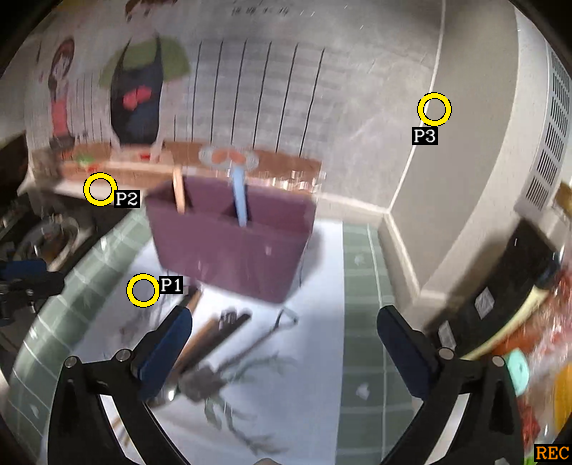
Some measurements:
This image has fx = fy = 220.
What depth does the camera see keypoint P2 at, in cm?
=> Keypoint P2 sits about 40.3 cm away.
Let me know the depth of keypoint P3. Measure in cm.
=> About 23.7 cm.
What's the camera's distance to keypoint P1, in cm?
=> 23.7 cm, roughly.
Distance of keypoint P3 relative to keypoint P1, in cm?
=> Looks like 49.4 cm.
